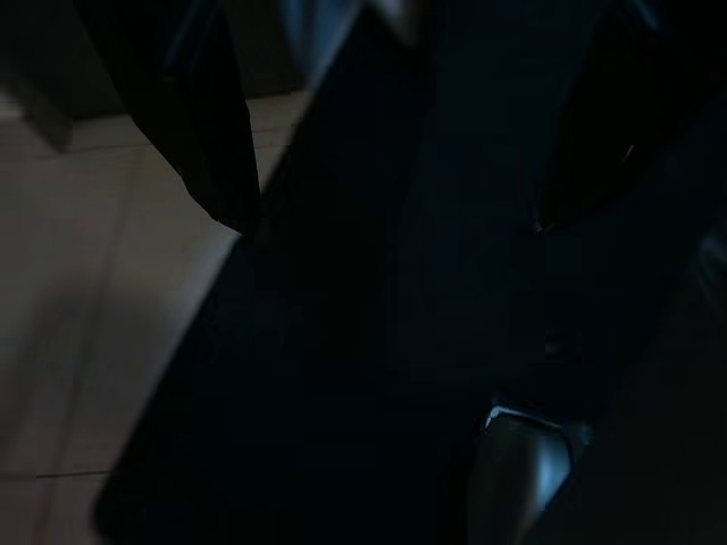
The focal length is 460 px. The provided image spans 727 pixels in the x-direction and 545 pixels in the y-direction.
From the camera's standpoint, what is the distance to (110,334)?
0.835 meters

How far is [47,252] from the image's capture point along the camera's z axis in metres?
0.863

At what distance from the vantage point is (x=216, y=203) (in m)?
0.094

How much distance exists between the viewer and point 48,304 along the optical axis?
2.851 ft

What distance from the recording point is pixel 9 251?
86.9 centimetres

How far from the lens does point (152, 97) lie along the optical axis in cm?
7.0

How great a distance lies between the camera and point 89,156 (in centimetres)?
85.0

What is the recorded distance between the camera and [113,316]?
0.841 m

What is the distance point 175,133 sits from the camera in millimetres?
75
